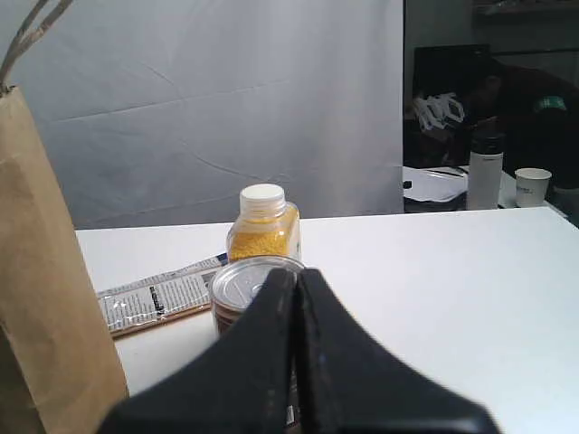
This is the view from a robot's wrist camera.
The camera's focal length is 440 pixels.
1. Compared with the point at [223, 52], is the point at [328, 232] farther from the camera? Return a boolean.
False
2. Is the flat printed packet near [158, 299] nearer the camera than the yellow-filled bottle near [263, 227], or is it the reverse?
The yellow-filled bottle.
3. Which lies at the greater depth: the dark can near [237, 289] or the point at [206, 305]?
The point at [206, 305].
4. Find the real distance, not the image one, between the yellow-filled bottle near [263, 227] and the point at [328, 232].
28.8 cm.
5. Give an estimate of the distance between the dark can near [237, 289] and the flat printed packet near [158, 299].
20.5 cm.
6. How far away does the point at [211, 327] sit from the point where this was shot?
47.1 cm.
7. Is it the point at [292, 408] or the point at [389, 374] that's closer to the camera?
The point at [389, 374].
